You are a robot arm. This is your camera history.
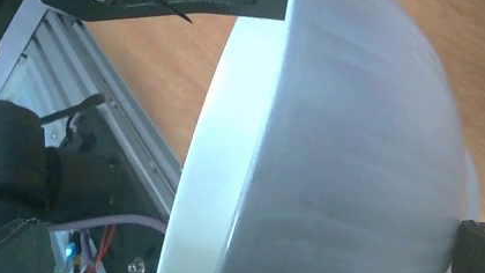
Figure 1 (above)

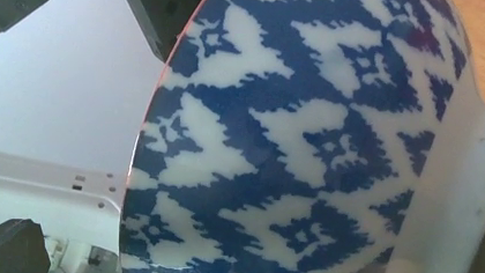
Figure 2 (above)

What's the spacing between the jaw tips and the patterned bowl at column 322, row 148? Approx. 3.4 cm.
